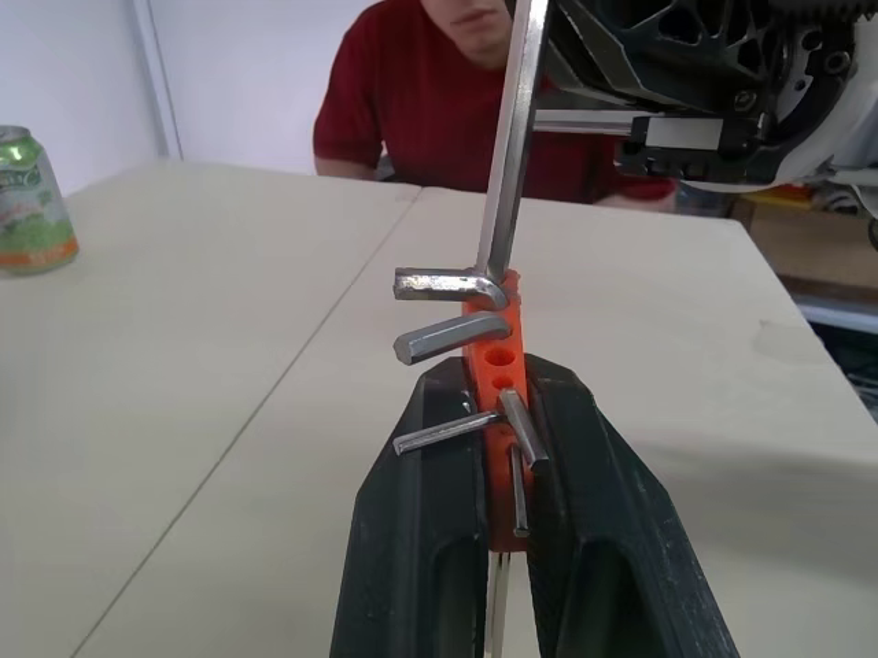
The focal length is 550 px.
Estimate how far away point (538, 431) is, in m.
0.072
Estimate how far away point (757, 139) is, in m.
0.126
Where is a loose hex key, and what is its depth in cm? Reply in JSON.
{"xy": [512, 151], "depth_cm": 7.3}
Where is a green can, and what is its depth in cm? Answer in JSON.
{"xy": [29, 202], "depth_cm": 42.0}
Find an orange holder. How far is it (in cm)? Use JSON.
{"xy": [498, 368], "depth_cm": 7.8}
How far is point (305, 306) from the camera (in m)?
0.429
